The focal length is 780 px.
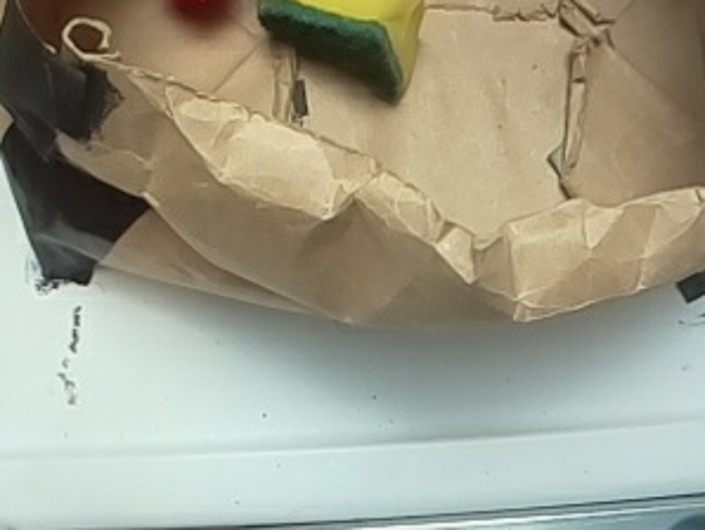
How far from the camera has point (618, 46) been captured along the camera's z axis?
1.055 ft

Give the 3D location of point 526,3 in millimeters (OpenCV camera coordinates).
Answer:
(71, -107, 326)

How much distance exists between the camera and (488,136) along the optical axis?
318 millimetres

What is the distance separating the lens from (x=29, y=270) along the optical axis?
1.045ft

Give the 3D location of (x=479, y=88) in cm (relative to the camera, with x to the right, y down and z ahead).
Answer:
(5.1, -7.1, 32.1)

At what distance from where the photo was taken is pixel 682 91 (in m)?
0.314

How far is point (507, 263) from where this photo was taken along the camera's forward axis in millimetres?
208

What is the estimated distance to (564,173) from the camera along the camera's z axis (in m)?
0.314

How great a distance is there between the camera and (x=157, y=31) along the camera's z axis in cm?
32.3

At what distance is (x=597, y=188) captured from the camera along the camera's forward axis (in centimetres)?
31.3

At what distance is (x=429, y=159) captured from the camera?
1.035ft

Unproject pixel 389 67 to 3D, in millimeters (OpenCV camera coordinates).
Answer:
(14, -76, 303)
